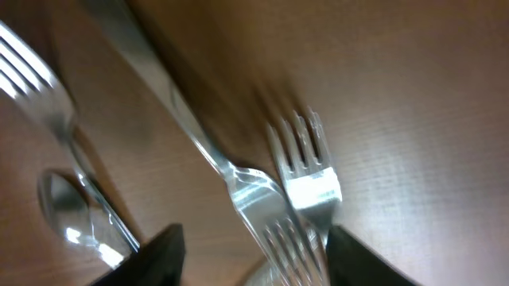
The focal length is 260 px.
* **the spoon offset from gripper (L/R):** 0.100 m left
* **the fork seen at 30,83 offset from gripper (L/R):** 0.100 m left
* **the thin metal handle seen at 91,187 offset from gripper (L/R):** 0.085 m left
* **in-hand camera vertical offset from the gripper axis to the fork seen at 30,83:** 0.047 m up
* **tool tip to the spoon along axis:** 0.040 m
* **fingertip plane to the fork seen at 30,83:** 0.044 m
